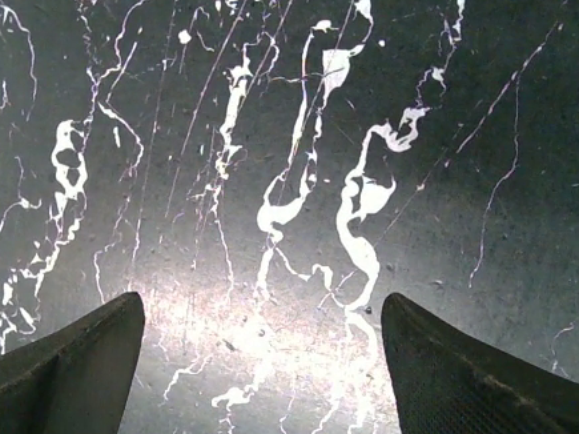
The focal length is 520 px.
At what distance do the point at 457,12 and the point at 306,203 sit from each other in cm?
10.5

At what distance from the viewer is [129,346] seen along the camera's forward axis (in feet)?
0.43

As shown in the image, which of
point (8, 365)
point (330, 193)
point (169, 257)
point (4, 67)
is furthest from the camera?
point (4, 67)

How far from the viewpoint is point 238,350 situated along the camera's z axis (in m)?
0.27

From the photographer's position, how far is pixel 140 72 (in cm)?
27.4

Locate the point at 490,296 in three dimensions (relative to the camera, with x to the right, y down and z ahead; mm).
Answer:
(89, 35, 232)

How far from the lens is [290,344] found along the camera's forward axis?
0.26 metres

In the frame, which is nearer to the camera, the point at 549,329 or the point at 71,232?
the point at 549,329

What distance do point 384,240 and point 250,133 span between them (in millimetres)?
83

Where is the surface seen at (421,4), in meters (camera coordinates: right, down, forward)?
(0.057, -0.091, 0.229)

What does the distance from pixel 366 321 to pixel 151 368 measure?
128mm

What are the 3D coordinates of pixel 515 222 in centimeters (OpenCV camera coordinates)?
(9.7, 0.3, 22.6)

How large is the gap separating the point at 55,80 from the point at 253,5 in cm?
12.4

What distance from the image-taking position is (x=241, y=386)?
27.6 centimetres

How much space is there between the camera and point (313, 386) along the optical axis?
263 mm

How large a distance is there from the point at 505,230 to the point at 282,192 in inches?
4.03

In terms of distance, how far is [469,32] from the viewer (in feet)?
0.74

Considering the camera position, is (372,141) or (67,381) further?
(372,141)

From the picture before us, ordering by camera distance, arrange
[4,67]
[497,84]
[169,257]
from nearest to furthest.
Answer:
[497,84], [169,257], [4,67]

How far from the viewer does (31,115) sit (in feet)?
0.98

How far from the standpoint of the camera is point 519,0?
0.22m

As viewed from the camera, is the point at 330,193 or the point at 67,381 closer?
the point at 67,381

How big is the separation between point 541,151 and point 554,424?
18.3 centimetres
